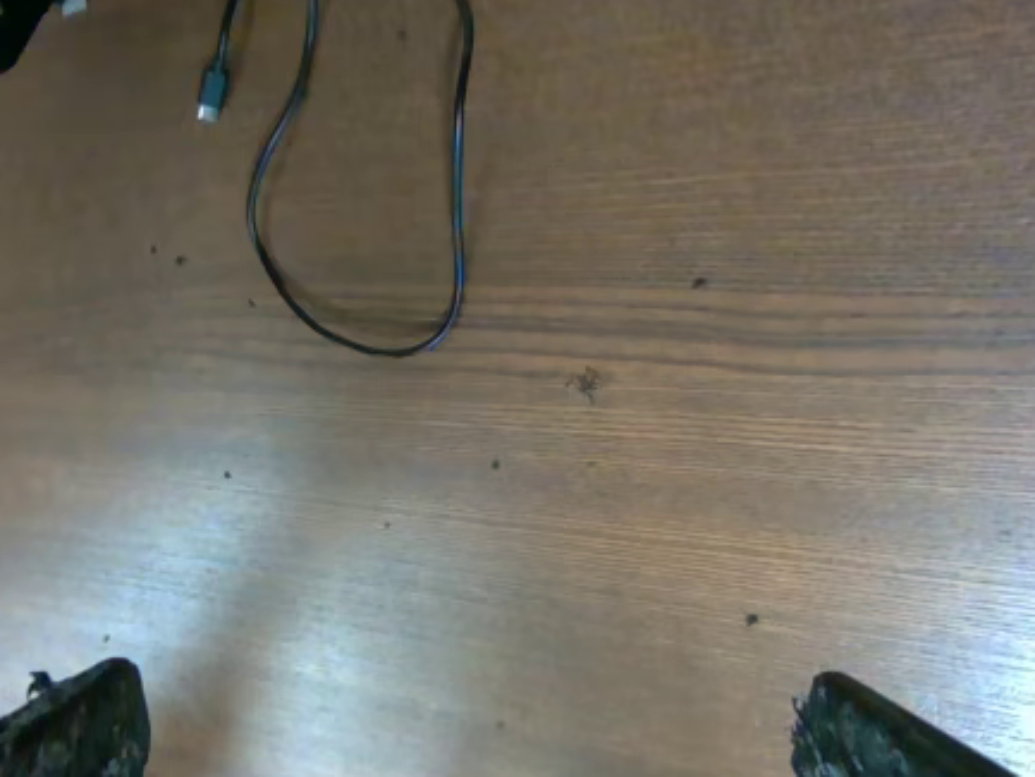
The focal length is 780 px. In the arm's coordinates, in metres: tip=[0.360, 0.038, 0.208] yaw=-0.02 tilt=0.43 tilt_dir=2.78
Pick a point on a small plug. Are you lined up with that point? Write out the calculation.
Small plug: at (213, 80)
Spot straight below the gripper: (718, 362)
Gap right in the picture ≈ -0.219 m
Gap up in the picture ≈ 0.107 m
Picture right, in the arm's axes = (cos(yaw), sin(yaw)) = (cos(-0.02), sin(-0.02)) = (1.000, -0.020)
Picture up, in the arm's axes = (-sin(yaw), cos(yaw)) = (0.020, 1.000)
Move = gap right * picture right + gap up * picture up = -0.219 * (1.000, -0.020) + 0.107 * (0.020, 1.000) = (-0.217, 0.111) m
Target = tip + move = (0.360, 0.038) + (-0.217, 0.111) = (0.143, 0.149) m
Distance to move = sqrt((-0.217)^2 + 0.111^2) = 0.244 m
Lined up (within 0.02 m)? 0.244 >= 0.02, so no
